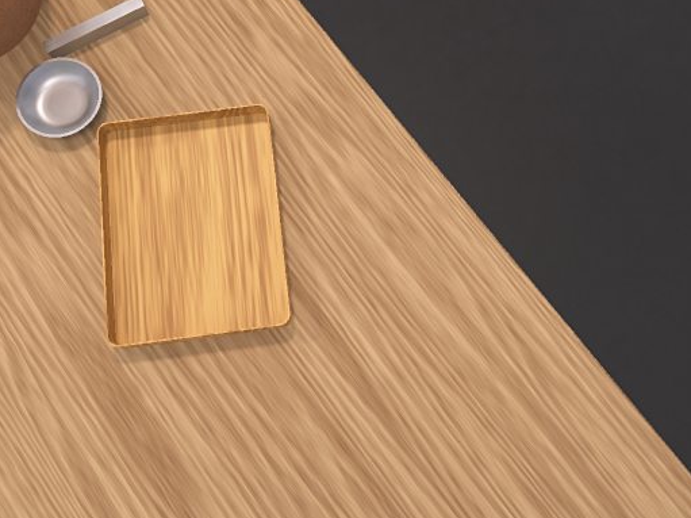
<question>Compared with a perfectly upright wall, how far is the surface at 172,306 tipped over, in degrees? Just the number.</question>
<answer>90</answer>
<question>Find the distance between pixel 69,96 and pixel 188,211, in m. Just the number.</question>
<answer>0.181</answer>
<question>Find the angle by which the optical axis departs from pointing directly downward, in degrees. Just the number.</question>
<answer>11</answer>
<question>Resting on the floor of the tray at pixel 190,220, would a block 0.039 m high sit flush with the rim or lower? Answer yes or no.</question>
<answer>no</answer>
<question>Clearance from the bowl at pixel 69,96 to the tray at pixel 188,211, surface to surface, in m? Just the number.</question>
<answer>0.013</answer>
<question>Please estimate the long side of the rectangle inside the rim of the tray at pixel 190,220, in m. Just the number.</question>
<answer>0.224</answer>
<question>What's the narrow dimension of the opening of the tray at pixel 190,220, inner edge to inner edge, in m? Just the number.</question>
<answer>0.170</answer>
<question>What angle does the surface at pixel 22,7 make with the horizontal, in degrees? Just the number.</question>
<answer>79</answer>
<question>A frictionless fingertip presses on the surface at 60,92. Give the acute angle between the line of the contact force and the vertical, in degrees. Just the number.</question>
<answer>0</answer>
